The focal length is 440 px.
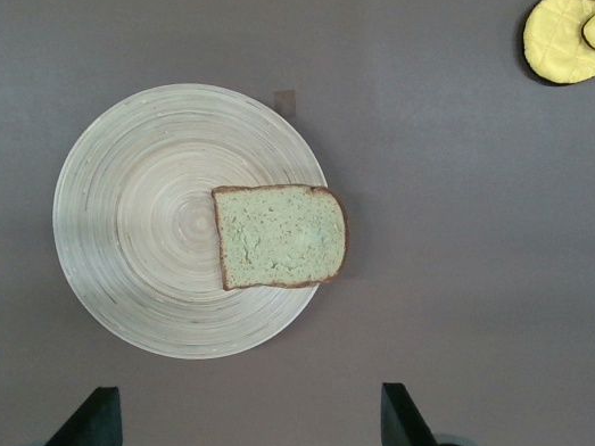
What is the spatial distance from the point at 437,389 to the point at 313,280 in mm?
227

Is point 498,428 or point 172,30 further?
point 498,428

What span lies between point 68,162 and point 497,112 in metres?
0.471

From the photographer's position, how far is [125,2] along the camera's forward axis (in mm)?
471

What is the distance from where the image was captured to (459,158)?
507mm

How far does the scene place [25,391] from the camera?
1.733 ft

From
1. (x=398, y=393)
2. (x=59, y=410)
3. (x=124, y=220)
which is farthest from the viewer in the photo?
(x=59, y=410)

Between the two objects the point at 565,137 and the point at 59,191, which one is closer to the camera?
the point at 59,191

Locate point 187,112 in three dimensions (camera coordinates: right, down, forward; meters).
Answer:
(-0.117, -0.118, 0.465)

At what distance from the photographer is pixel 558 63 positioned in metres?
0.480

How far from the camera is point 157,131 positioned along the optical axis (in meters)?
0.470

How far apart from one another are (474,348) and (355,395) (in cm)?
15.6

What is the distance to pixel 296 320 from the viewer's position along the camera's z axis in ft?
1.735

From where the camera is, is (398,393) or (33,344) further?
(33,344)

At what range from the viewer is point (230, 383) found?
0.538 metres

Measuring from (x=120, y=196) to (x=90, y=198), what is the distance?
31 mm

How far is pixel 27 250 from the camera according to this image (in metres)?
0.506

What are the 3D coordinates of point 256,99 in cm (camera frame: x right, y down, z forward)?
(-4.6, -13.8, 49.3)

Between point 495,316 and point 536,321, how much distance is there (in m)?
0.051

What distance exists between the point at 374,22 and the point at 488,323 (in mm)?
373

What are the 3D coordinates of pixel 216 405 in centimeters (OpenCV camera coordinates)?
(-10.0, 22.7, 54.0)

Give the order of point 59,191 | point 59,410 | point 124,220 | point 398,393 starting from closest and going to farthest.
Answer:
point 398,393, point 59,191, point 124,220, point 59,410

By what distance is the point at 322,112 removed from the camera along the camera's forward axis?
496 mm
